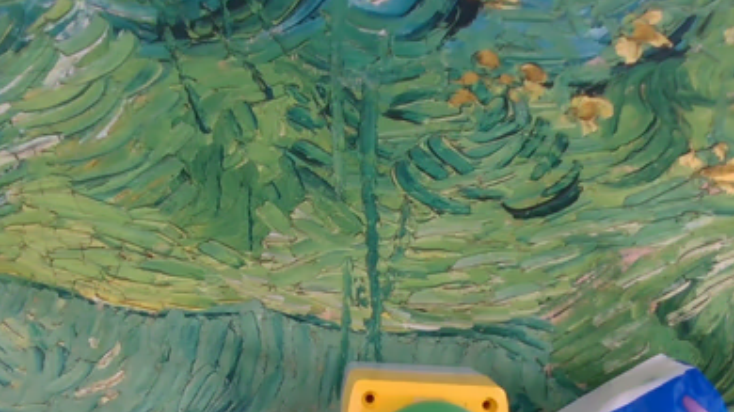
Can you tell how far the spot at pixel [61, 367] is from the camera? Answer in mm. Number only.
427
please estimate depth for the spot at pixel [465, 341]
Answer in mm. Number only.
443
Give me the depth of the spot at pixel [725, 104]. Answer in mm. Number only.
457
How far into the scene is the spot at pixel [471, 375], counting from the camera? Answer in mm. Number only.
419
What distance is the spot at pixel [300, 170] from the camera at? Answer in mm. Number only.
441
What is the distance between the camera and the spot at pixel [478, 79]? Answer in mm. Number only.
449
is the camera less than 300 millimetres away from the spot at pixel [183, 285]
no
